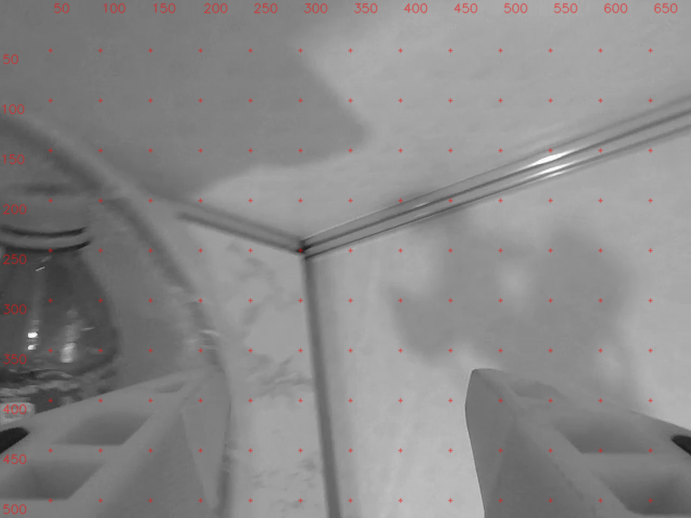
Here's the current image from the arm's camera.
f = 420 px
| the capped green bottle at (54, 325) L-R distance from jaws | Left 12cm. |
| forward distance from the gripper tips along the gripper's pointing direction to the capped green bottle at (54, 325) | 7cm. |
